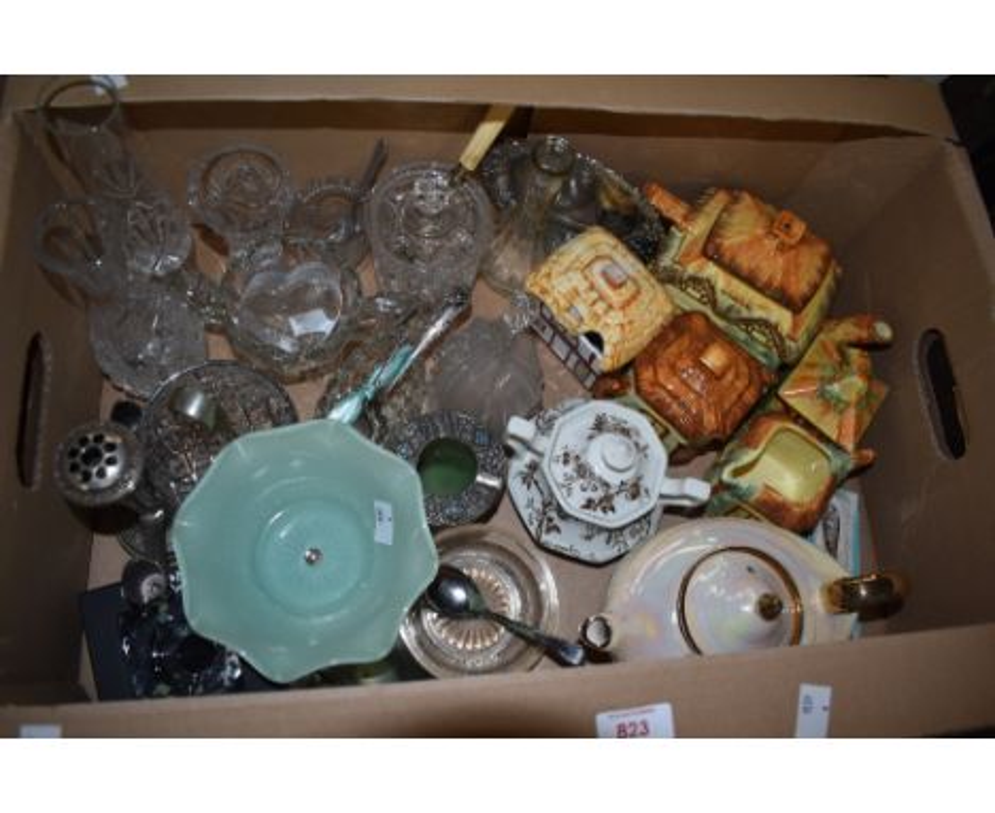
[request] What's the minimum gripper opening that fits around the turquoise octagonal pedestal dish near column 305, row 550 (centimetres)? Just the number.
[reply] 18.0
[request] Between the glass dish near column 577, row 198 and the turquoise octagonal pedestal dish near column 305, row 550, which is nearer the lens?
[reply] turquoise octagonal pedestal dish
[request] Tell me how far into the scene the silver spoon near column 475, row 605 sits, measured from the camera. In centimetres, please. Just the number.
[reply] 94.3
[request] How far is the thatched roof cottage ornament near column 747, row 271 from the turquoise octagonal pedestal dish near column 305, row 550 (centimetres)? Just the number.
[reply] 40.4
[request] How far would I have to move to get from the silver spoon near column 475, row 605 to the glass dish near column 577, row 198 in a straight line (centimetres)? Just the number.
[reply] 35.3
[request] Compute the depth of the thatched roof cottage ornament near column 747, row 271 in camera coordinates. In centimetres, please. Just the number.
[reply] 100.0
